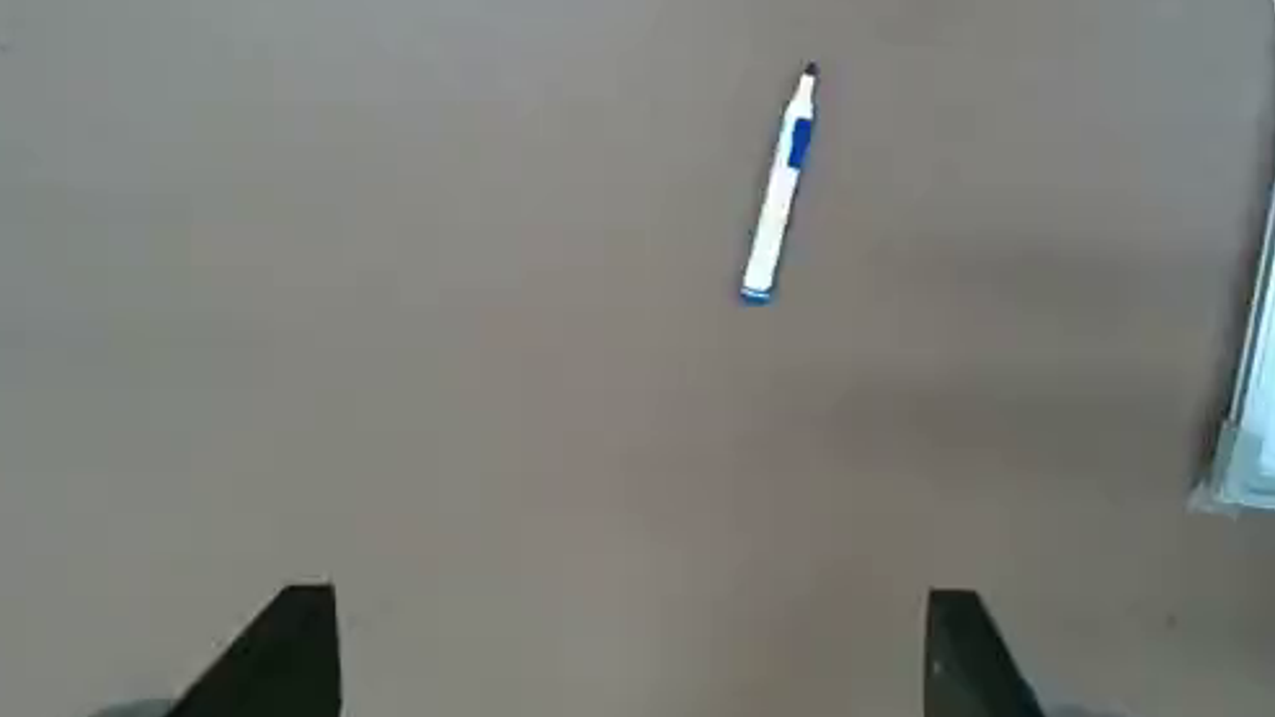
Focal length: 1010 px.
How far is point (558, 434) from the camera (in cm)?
59.9
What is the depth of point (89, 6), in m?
0.58
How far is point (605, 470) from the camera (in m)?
0.60
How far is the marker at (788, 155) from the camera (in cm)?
56.5
